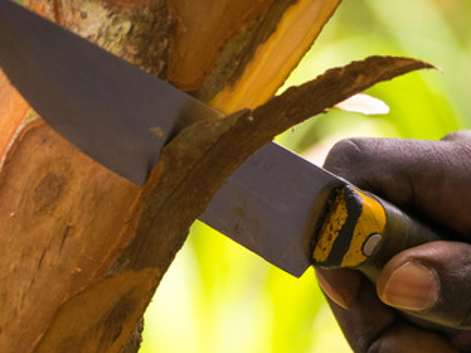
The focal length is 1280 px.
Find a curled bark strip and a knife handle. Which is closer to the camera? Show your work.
Curled bark strip: at (232, 150), depth ≈ 41.3 cm
Knife handle: at (380, 243), depth ≈ 49.2 cm
Depths: 41.3 < 49.2
Closer to the camera: curled bark strip
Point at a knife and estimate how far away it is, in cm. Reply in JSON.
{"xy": [159, 109], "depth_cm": 40.9}
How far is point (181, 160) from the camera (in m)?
0.409
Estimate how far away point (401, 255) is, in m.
0.492
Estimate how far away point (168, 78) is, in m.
0.413
